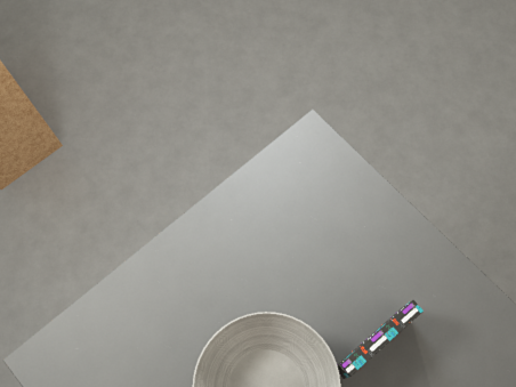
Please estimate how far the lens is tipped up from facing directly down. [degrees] 21
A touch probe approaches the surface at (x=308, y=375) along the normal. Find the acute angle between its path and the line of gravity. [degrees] 58
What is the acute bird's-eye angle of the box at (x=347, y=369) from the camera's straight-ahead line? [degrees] 51
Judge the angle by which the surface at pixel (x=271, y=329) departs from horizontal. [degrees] 62
